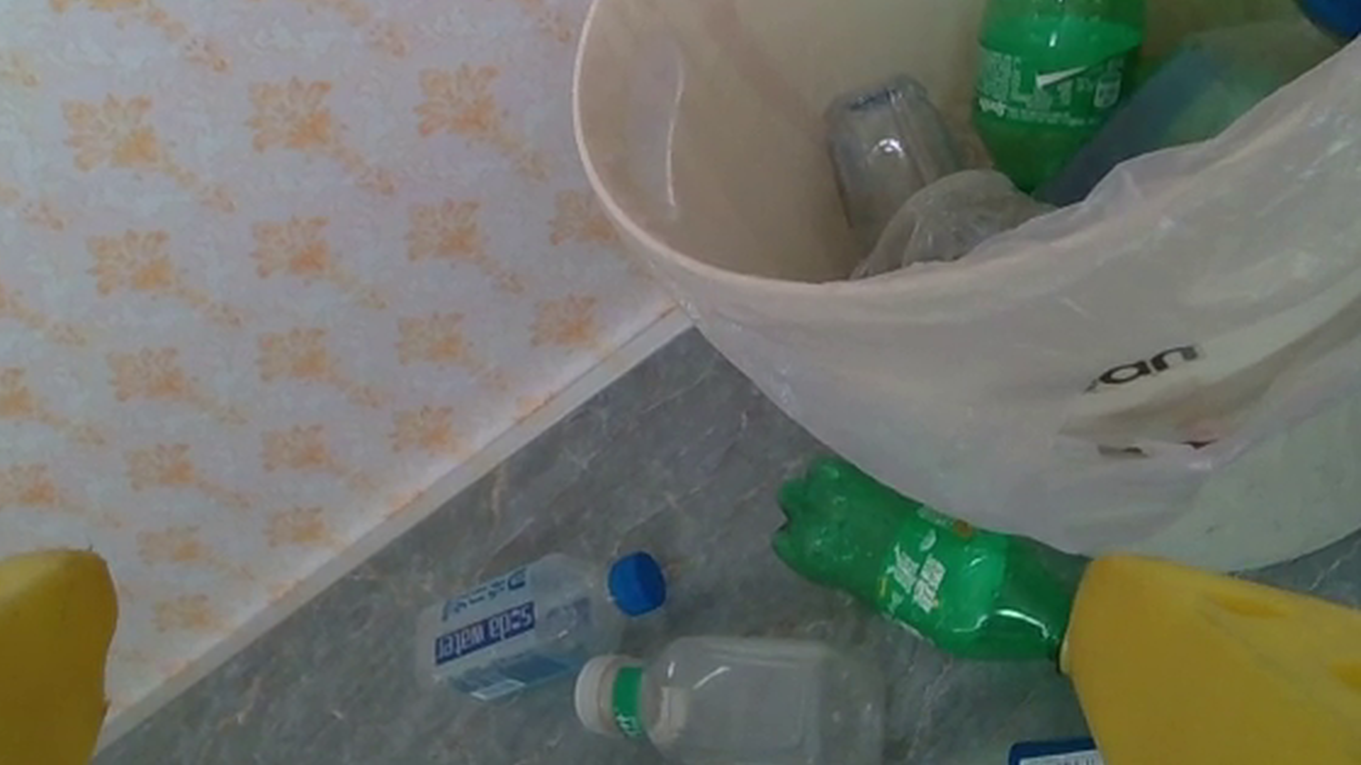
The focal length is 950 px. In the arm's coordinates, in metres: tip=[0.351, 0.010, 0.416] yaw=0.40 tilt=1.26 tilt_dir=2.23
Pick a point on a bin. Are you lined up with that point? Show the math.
Bin: pixel (973, 372)
Spot straight below the gripper: below the image
Gap right in the image ~ 0.009 m
Gap up in the image ~ 0.095 m
Image right, in the arm's axes = (cos(yaw), sin(yaw)) = (cos(0.40), sin(0.40)) = (0.921, 0.389)
Image up, in the arm's axes = (-sin(yaw), cos(yaw)) = (-0.389, 0.921)
Move = gap right * image right + gap up * image up = 0.009 * (0.921, 0.389) + 0.095 * (-0.389, 0.921) = (-0.029, 0.091) m
Target = tip + move = (0.351, 0.010) + (-0.029, 0.091) = (0.322, 0.101) m
Distance to move = sqrt((-0.029)**2 + 0.091**2) = 0.096 m
Lined up (within 0.02 m)? 0.096 >= 0.02, so no
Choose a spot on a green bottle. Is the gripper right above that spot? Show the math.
Green bottle: pixel (1058, 8)
Spot straight below the gripper: below the image
Gap right in the image ~ 0.065 m
Gap up in the image ~ 0.274 m
Image right, in the arm's axes = (cos(yaw), sin(yaw)) = (cos(0.40), sin(0.40)) = (0.921, 0.389)
Image up, in the arm's axes = (-sin(yaw), cos(yaw)) = (-0.389, 0.921)
Move = gap right * image right + gap up * image up = 0.065 * (0.921, 0.389) + 0.274 * (-0.389, 0.921) = (-0.047, 0.278) m
Target = tip + move = (0.351, 0.010) + (-0.047, 0.278) = (0.304, 0.288) m
Distance to move = sqrt((-0.047)**2 + 0.278**2) = 0.282 m
Lined up (within 0.02 m)? 0.282 >= 0.02, so no
